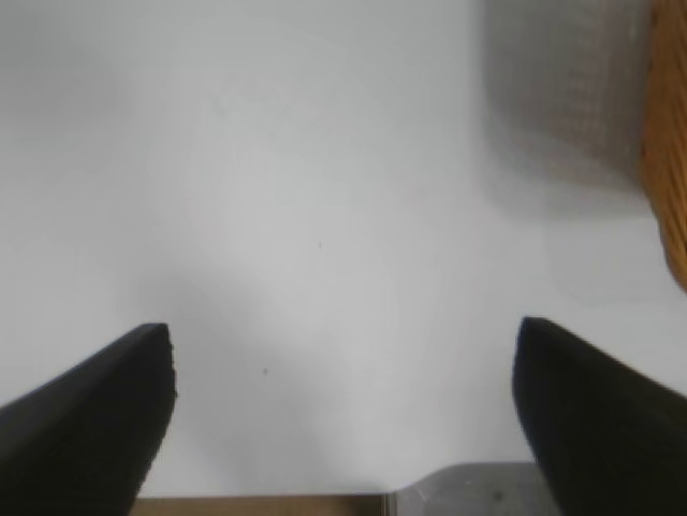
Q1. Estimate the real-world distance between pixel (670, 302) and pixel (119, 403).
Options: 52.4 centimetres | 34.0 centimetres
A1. 34.0 centimetres

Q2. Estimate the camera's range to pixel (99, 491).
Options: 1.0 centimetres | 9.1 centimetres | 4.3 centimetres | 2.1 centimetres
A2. 9.1 centimetres

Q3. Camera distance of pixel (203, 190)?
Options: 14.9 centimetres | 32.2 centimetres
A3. 32.2 centimetres

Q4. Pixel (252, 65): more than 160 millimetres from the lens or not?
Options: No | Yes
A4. Yes

